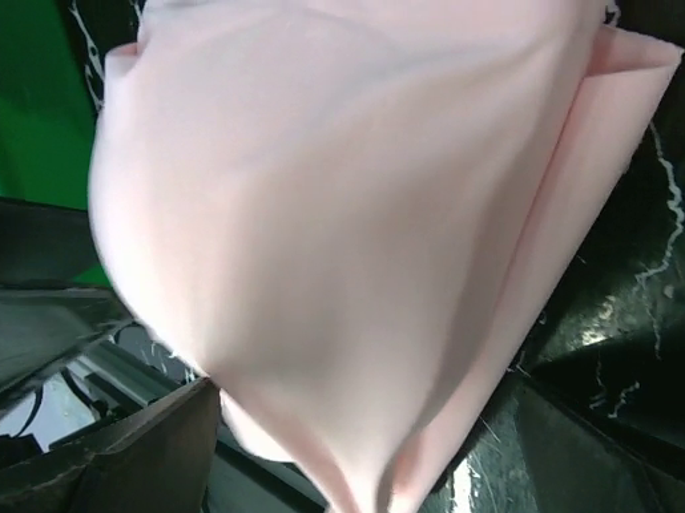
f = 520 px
Query: Does the light pink soft fabric bra located at (349, 193) lie closer than 40 millimeters to the tips of the claw? Reply YES or NO.
Result: NO
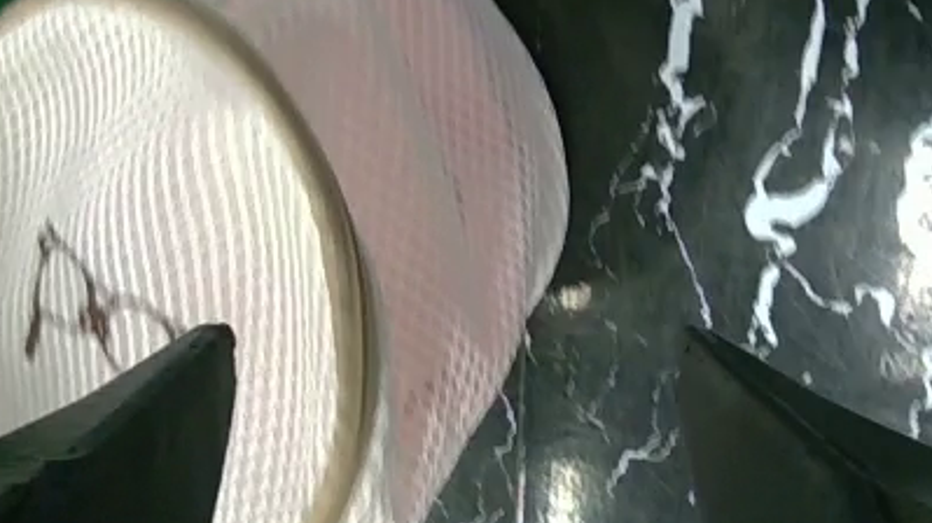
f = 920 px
Query: Does the laundry bag located at (276, 129) lie closer than 100 millimeters to the tips of the claw? Reply YES or NO.
Result: YES
